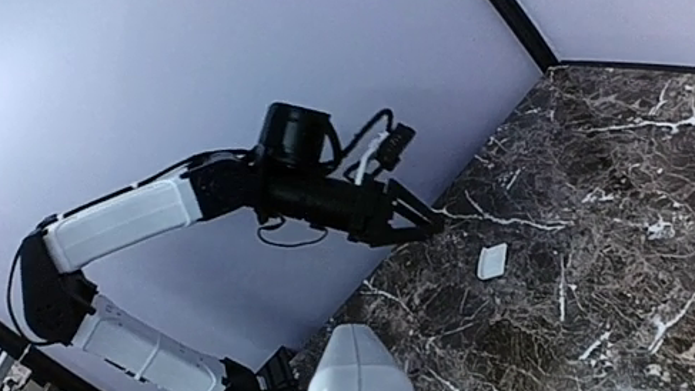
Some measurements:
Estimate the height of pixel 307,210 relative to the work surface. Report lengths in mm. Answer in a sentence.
Its height is 223 mm.
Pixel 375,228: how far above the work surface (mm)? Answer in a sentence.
Its height is 166 mm.
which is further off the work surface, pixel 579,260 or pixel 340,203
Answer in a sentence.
Pixel 340,203 is higher.
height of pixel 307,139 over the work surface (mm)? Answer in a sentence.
Its height is 275 mm.
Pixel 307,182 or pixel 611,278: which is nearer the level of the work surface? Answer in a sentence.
Pixel 611,278 is lower.
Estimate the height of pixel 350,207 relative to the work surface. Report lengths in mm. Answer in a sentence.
Its height is 195 mm.
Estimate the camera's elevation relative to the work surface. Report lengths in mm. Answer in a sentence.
It's 405 mm up.
